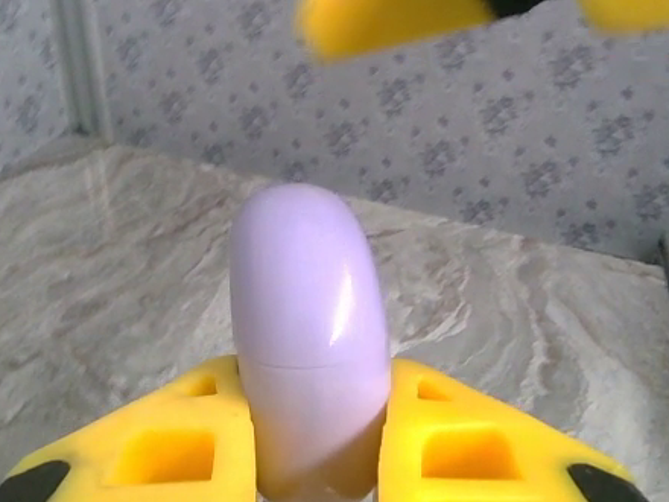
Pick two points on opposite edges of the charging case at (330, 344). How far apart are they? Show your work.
Physical size ≈ 2.0 cm
Edges: (238, 360), (388, 334)
Size in the image = √((388 - 238)² + (360 - 334)²) = 152 px
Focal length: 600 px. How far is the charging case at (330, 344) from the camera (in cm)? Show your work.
Distance = focal length × physical size / size in the image = 600 × 2.0 / 152 = 7.9 cm
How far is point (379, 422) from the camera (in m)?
0.075
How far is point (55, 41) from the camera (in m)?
0.760
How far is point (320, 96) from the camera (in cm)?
70.9
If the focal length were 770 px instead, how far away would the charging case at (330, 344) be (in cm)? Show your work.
Distance = focal length × physical size / size in the image = 770 × 2.0 / 152 = 10.1 cm
